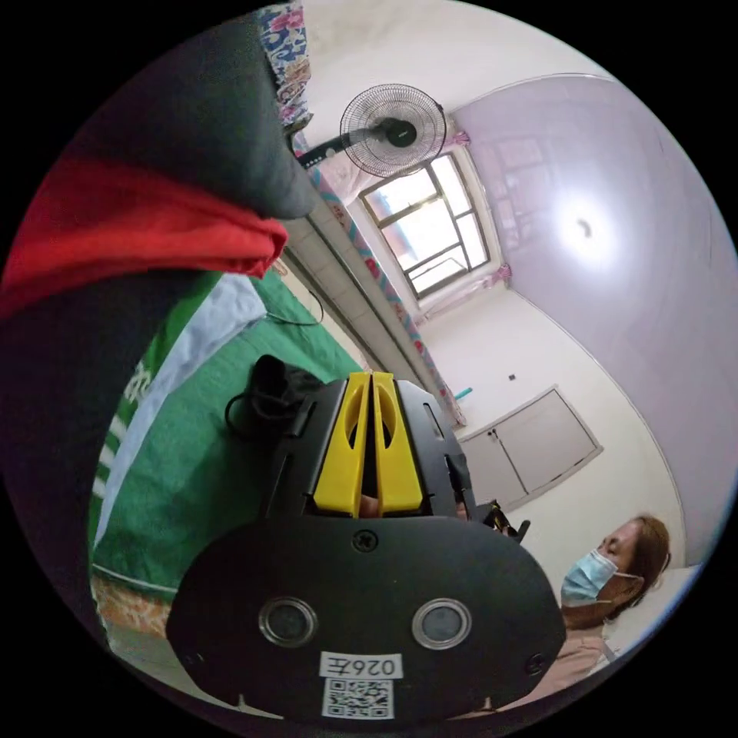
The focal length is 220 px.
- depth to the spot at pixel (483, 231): 3.47 meters.
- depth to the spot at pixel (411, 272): 4.01 meters.
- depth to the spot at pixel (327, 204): 1.08 meters.
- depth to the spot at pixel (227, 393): 0.32 meters.
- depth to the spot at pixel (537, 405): 2.71 meters.
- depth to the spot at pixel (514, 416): 2.84 meters.
